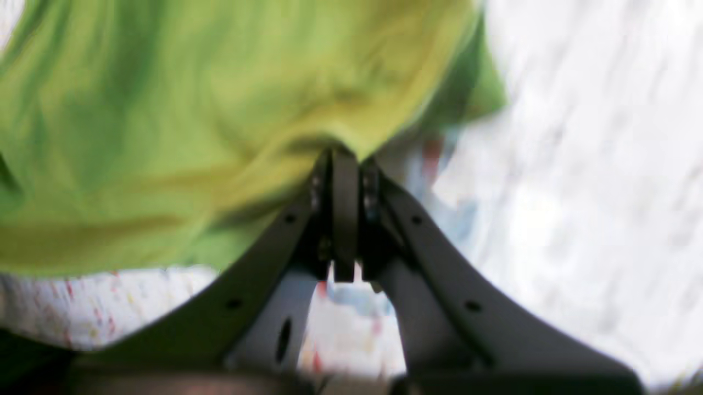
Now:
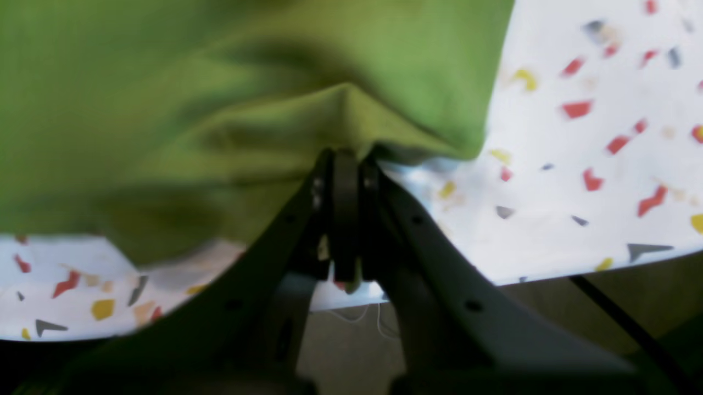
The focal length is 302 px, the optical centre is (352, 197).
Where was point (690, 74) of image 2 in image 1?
out of view
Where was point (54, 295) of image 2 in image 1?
hidden
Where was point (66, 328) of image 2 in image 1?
hidden
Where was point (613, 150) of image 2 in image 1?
out of view
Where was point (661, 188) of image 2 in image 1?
out of view
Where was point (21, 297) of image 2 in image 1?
hidden
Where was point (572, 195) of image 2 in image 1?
[688, 307]
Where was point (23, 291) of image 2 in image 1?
hidden
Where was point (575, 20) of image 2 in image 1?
[687, 158]
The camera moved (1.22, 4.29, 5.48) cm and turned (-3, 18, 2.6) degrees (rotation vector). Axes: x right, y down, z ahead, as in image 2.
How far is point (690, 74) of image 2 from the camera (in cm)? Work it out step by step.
In image 1: out of view, so can't triangulate
Depth ≈ 13.4 cm
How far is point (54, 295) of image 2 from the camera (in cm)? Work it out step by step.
In image 1: hidden, so can't triangulate
Depth ≈ 16.1 cm
